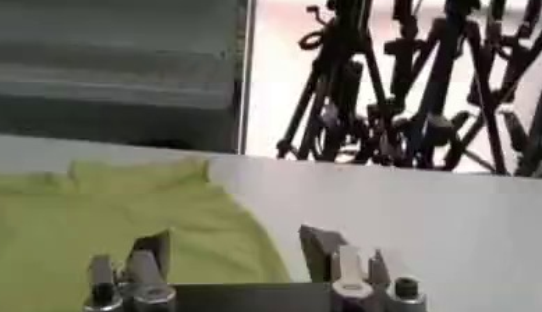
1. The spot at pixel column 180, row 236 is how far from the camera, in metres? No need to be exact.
0.38 metres
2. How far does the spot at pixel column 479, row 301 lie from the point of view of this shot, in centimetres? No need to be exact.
34 centimetres
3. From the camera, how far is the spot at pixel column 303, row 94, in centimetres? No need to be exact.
132 centimetres
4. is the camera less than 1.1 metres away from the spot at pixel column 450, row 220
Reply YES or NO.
YES
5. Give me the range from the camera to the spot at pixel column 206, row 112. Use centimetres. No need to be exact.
136 centimetres
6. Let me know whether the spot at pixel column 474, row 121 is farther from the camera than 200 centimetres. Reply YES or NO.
NO
